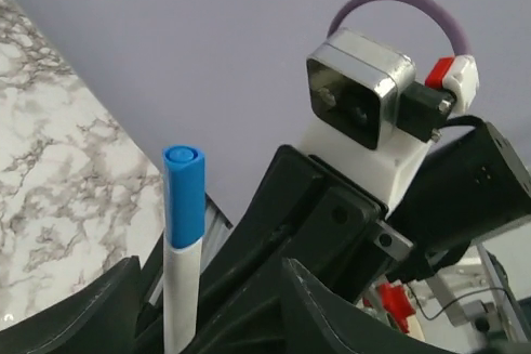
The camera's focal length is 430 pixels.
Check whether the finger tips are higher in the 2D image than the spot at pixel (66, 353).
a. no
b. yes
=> b
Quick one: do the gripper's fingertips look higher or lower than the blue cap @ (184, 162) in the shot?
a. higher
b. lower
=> b
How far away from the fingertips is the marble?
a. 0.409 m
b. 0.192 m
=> a
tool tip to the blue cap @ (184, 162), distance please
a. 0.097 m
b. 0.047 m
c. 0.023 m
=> b
